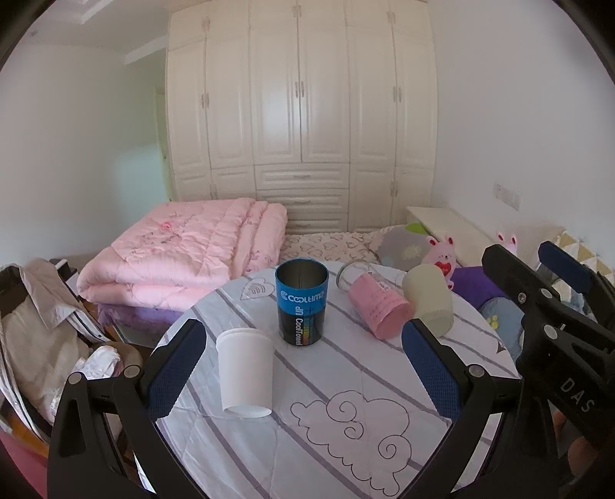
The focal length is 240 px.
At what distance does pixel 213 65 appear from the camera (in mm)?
1404

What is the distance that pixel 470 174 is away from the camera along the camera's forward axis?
4.149 ft

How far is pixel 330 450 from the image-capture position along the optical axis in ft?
0.582

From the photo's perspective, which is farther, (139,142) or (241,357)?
(139,142)

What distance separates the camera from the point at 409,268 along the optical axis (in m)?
1.042

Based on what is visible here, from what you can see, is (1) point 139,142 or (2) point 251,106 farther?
(1) point 139,142

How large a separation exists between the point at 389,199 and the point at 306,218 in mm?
746

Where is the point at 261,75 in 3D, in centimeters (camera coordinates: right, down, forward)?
(-32.4, -141.2, 147.1)

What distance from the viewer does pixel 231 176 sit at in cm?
188.1

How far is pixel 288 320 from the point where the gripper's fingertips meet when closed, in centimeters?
16.6

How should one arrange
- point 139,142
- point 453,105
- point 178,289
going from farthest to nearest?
1. point 139,142
2. point 453,105
3. point 178,289

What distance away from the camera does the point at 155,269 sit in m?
0.784

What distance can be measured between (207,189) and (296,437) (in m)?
2.075

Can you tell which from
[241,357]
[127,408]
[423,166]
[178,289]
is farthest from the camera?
[423,166]

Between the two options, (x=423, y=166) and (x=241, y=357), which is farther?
(x=423, y=166)

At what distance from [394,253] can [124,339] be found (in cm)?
159.1

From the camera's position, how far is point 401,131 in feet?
5.395

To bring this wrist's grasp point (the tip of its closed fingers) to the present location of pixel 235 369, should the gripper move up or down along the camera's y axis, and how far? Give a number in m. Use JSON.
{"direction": "down", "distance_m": 0.087}

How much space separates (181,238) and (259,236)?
38.8 centimetres

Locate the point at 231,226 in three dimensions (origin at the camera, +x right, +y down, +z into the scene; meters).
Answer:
(-0.348, -0.131, 1.132)

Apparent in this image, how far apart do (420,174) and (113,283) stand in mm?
2268

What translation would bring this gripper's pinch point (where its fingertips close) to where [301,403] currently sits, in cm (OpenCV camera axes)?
(-0.1, 13.8, 10.1)

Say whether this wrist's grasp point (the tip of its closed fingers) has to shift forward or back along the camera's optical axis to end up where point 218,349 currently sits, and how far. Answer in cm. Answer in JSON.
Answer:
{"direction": "forward", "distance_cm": 11.4}

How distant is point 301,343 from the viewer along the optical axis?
30.6cm

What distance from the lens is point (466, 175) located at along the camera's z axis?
131.5 cm

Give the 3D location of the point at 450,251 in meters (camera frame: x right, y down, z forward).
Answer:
(0.432, -0.005, 0.597)

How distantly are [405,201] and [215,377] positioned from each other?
6.715ft
